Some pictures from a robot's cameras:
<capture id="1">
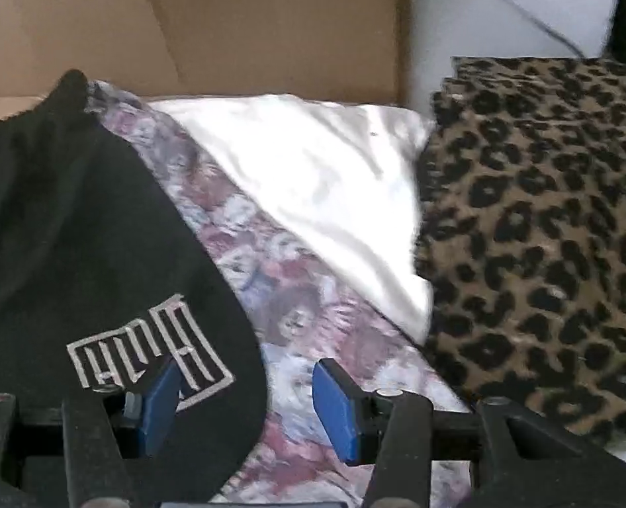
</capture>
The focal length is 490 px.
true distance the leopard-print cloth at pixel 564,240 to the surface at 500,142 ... 0.08 m
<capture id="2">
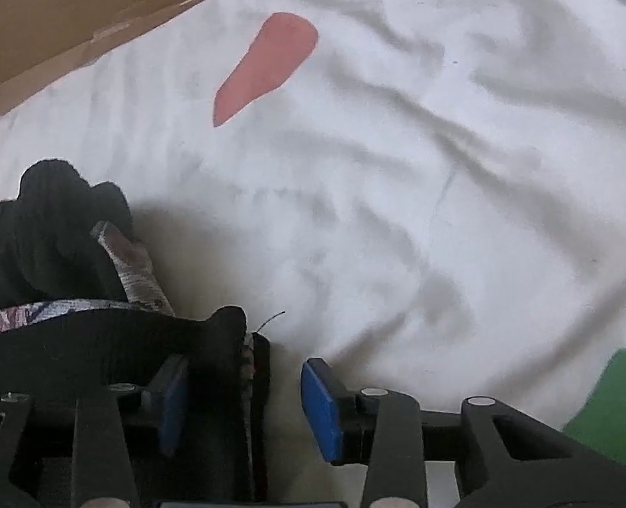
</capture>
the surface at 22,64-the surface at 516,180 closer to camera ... The surface at 516,180
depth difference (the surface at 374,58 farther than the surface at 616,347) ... 0.09 m
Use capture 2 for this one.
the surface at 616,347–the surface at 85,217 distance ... 0.21 m
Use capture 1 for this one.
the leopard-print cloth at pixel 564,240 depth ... 0.28 m
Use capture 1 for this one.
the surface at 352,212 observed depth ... 0.38 m
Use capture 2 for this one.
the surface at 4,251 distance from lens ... 0.21 m
